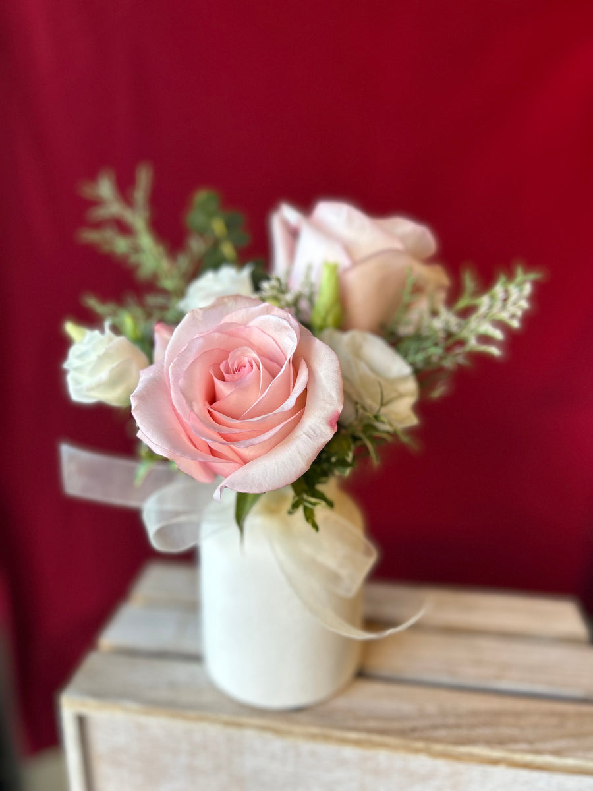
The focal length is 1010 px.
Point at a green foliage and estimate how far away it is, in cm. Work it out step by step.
Pixel: (151, 253)
Edge pixels: (131, 340), (149, 166)
Span in the image = √((149 − 131)² + (340 − 166)²) = 175 px
True span ≈ 9.1 cm
Depth = focal length × true span / span in the image = 1010 × 9.1 / 175 = 52.5 cm
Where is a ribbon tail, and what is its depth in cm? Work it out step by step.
Pixel: (327, 596)
Edge pixels: (268, 538), (388, 636)
Span in the image = √((388 − 268)² + (636 − 538)²) = 155 px
True span ≈ 6.9 cm
Depth = focal length × true span / span in the image = 1010 × 6.9 / 155 = 45.0 cm
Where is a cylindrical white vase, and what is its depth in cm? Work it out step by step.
Pixel: (268, 617)
Edge pixels: (217, 503), (306, 704)
Span in the image = √((306 − 217)² + (704 − 503)²) = 220 px
True span ≈ 10.2 cm
Depth = focal length × true span / span in the image = 1010 × 10.2 / 220 = 46.8 cm
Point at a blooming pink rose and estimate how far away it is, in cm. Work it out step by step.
Pixel: (240, 396)
Edge pixels: (133, 403), (341, 388)
Span in the image = √((341 − 133)² + (403 − 388)²) = 209 px
True span ≈ 7.7 cm
Depth = focal length × true span / span in the image = 1010 × 7.7 / 209 = 37.2 cm
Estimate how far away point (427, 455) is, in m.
0.635
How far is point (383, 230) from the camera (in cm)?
43.1
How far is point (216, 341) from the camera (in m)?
0.378
